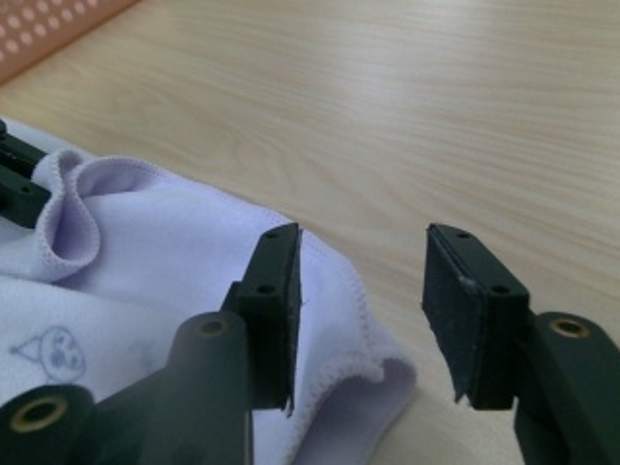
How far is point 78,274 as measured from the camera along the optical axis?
0.648 feet

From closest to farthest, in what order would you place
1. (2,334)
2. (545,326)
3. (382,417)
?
(545,326)
(382,417)
(2,334)

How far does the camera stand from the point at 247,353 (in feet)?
0.207

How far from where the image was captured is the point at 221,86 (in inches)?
12.26

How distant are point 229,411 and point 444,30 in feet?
1.012

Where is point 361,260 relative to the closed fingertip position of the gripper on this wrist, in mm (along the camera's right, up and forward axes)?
(10, -6, 77)

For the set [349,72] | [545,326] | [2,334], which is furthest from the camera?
[349,72]

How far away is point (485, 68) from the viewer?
0.254m

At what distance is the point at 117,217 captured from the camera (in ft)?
0.656

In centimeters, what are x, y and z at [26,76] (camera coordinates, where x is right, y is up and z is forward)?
(-26.6, 14.6, 40.3)

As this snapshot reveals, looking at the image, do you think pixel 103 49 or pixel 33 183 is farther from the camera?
pixel 103 49

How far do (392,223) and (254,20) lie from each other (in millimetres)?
265

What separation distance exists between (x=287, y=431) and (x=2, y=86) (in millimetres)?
443

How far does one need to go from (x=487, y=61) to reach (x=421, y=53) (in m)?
0.044

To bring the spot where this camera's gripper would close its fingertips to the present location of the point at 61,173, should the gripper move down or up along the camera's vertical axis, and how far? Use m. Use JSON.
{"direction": "up", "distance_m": 0.033}

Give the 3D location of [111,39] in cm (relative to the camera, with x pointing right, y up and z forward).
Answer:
(-19.3, 18.7, 41.4)

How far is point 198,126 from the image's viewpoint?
0.935 ft

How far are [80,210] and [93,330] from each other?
0.194 feet

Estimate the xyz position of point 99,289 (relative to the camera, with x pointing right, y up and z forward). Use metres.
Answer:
(-0.096, -0.026, 0.196)

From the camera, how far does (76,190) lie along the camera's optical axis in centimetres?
19.8

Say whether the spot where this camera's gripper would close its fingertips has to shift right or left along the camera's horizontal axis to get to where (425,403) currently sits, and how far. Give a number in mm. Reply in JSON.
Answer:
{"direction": "right", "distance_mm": 26}

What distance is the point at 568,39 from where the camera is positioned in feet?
0.830

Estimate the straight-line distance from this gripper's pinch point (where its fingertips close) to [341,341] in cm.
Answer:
2.7

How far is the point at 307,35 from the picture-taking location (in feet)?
1.083

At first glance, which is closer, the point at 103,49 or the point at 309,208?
the point at 309,208

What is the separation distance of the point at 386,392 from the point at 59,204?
16.0 cm
